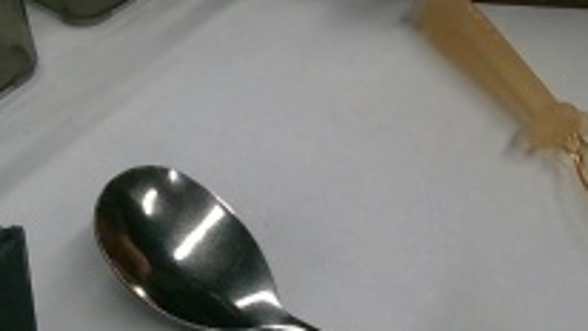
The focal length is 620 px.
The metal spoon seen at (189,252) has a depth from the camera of 6 inches.
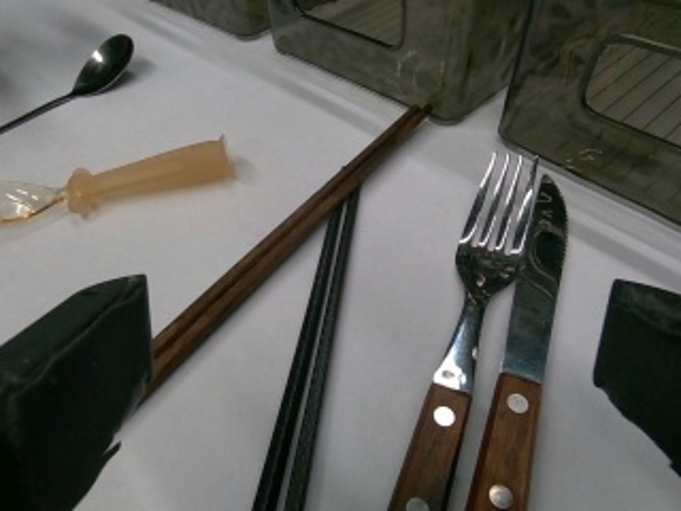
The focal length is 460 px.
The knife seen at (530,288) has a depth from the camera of 7 inches.
